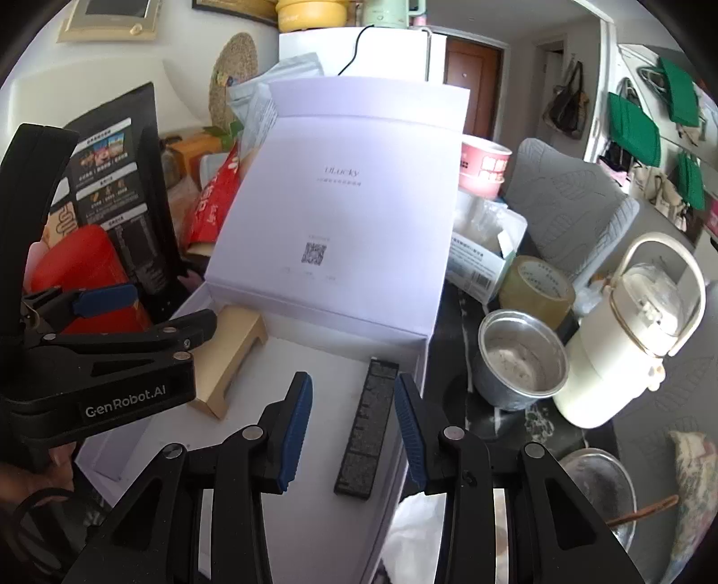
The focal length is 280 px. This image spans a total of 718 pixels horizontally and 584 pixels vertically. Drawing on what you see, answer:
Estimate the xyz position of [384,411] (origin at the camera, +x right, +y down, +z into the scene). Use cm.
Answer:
(2.4, 8.1, 20.1)

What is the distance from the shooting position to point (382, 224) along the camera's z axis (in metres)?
0.231

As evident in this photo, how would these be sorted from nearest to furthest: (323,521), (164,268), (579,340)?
(323,521), (579,340), (164,268)

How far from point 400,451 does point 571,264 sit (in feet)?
1.431

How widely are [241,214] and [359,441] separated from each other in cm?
23.8

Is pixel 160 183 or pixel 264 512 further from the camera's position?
pixel 160 183

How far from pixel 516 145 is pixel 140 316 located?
10.995 ft

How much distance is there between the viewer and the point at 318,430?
0.207 m

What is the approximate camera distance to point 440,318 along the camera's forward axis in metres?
0.309

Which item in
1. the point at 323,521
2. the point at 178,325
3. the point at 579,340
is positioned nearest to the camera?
the point at 178,325

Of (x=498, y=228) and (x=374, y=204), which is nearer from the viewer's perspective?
(x=374, y=204)

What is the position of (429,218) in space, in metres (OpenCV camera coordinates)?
(0.067, -0.077, 0.226)

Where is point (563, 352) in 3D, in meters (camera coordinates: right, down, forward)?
(0.197, 0.043, 0.201)

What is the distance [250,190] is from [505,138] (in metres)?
3.425

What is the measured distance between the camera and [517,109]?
79.73 inches

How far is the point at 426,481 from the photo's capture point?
2.55 inches

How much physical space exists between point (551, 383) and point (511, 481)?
190 mm

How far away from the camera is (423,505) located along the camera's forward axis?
6.31 inches

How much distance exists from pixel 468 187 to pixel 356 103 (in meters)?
0.174

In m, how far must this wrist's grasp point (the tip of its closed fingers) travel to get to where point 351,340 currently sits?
0.111

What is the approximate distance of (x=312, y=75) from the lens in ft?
1.075

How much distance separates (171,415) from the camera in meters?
0.200

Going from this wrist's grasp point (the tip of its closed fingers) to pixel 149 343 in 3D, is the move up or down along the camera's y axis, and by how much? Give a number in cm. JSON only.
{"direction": "up", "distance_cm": 2.1}

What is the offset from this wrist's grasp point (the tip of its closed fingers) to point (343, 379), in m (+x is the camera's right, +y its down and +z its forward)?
(-0.010, 0.029, 0.113)

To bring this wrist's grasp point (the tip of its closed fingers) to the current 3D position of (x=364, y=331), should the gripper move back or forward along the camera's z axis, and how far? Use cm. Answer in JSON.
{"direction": "forward", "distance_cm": 10.0}

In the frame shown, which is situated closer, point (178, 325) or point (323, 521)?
point (178, 325)

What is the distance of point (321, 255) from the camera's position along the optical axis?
0.768 ft
